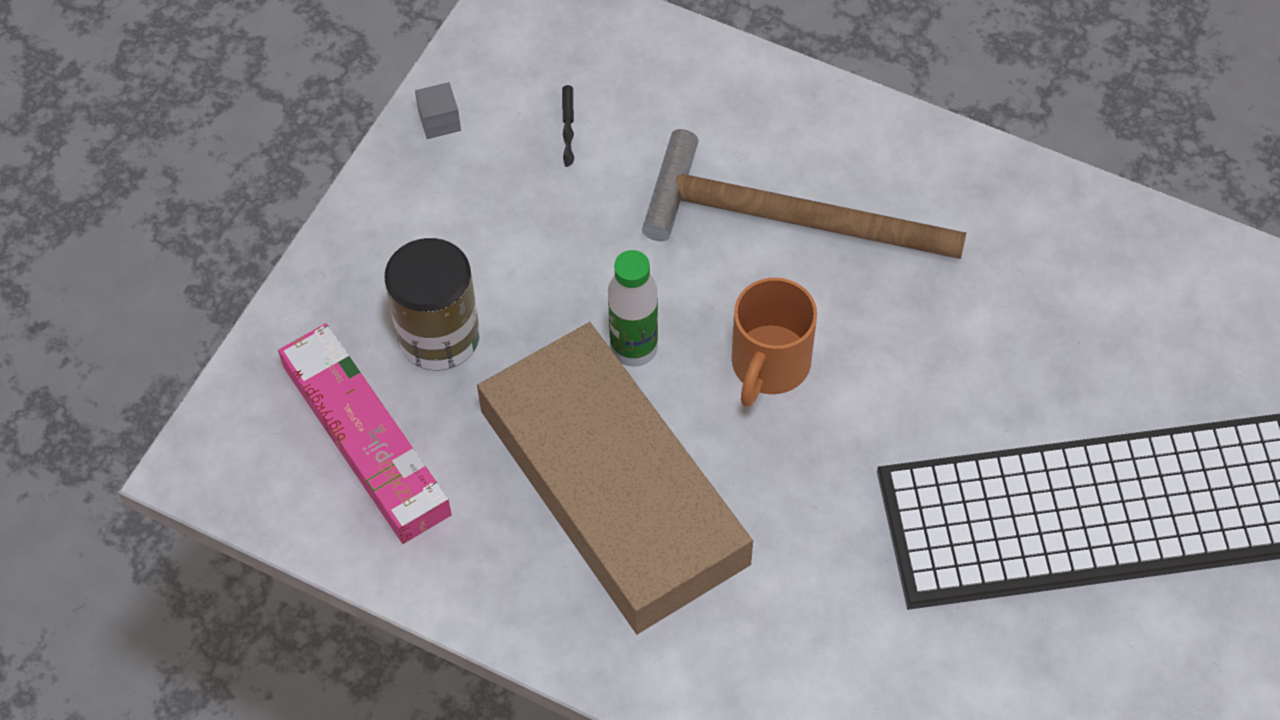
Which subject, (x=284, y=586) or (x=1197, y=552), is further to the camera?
(x=284, y=586)

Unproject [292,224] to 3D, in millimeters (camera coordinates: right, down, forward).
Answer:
(-455, -177, 2740)

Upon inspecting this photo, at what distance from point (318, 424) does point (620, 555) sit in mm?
310

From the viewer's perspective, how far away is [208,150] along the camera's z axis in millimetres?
2800

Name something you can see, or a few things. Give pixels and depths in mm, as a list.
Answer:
- block [438, 110]: 1960 mm

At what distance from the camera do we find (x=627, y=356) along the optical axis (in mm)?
1846

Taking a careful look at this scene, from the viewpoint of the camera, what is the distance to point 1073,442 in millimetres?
1803

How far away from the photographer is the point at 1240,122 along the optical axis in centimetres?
280.5

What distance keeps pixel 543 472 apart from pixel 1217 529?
569mm

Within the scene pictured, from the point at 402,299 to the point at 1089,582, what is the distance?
62.3 centimetres

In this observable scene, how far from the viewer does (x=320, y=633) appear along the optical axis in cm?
245.5

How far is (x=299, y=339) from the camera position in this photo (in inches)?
72.38

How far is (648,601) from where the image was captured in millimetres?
1693

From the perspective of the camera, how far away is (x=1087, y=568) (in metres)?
1.742

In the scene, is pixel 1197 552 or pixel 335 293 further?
pixel 335 293

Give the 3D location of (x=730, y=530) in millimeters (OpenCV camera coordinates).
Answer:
(75, 141, 1724)

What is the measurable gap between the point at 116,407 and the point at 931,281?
116.5 cm

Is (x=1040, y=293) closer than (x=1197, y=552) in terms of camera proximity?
No
